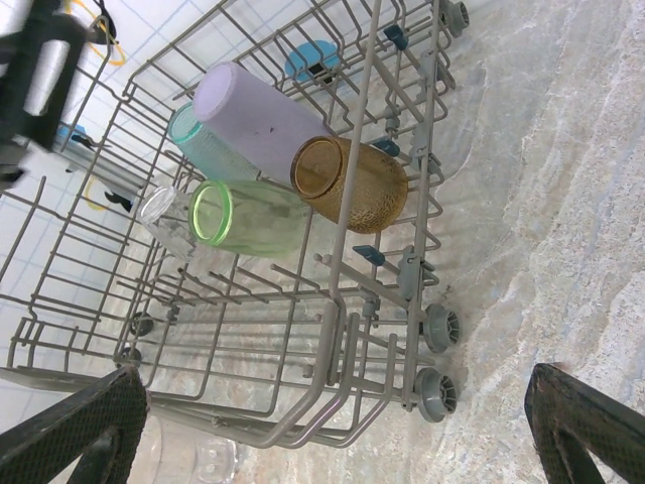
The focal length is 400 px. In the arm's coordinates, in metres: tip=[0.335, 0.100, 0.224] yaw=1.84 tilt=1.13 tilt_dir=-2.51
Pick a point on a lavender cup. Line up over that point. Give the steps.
Lavender cup: pixel (257, 116)
Going straight down, the gripper lands at: (548, 444)
Gap right in the picture ≈ -0.143 m
Gap up in the picture ≈ 0.267 m
Picture right, in the arm's axes = (cos(yaw), sin(yaw)) = (cos(1.84), sin(1.84)) = (-0.266, 0.964)
Picture up, in the arm's axes = (-sin(yaw), cos(yaw)) = (-0.964, -0.266)
Move = gap right × picture right + gap up × picture up = -0.143 × (-0.266, 0.964) + 0.267 × (-0.964, -0.266) = (-0.219, -0.209) m
New position = tip + move = (0.335, 0.100) + (-0.219, -0.209) = (0.116, -0.109) m
Length of the move = √((-0.219)² + (-0.209)²) = 0.303 m
Already lined up (within 0.02 m)? 0.303 ≥ 0.02, so no
